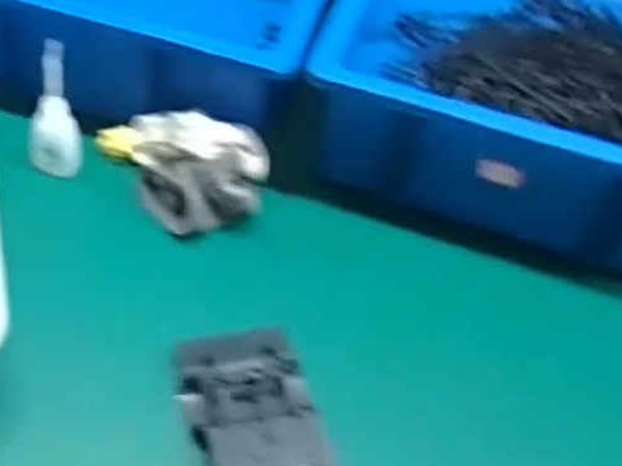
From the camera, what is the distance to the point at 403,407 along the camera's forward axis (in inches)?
26.42

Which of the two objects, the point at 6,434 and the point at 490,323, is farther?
the point at 490,323

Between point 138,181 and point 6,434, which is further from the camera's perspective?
point 138,181

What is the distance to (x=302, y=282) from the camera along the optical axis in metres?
0.67

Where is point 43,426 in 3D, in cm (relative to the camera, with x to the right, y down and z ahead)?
(-16.0, 11.5, 50.5)

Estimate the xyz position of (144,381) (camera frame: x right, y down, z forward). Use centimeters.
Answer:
(-10.5, 9.2, 53.9)

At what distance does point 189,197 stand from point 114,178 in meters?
0.07

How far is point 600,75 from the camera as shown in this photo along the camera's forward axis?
76.2 cm

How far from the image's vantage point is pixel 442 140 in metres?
0.63

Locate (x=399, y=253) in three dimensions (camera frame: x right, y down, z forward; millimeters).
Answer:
(64, 14, 695)

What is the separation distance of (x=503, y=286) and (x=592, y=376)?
0.09m

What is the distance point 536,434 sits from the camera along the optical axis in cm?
64.9

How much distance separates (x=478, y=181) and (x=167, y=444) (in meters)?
0.29

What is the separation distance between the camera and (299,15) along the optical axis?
65.4cm

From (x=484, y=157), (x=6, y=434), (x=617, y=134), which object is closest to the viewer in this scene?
(x=6, y=434)

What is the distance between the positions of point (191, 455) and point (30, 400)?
0.344 feet

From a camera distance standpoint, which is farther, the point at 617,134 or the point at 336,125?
the point at 617,134

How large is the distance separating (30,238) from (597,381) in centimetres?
40.9

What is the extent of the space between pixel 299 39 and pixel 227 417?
0.910 ft

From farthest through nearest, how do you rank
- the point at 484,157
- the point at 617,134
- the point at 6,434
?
1. the point at 617,134
2. the point at 484,157
3. the point at 6,434

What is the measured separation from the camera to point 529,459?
640 millimetres

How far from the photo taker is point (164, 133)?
0.65 meters

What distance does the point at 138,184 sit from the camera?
643mm
